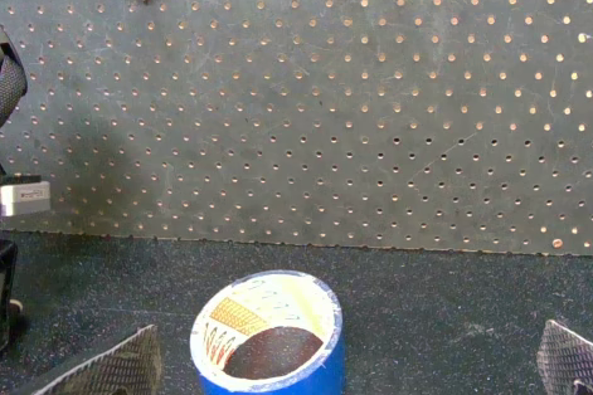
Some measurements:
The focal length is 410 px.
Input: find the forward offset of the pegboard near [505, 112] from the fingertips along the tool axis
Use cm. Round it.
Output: roughly 24 cm
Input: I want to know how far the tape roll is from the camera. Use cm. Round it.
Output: roughly 29 cm
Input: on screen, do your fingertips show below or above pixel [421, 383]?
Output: above
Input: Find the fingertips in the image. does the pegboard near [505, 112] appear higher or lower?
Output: higher
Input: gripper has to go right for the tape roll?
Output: no
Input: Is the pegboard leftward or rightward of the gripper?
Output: right
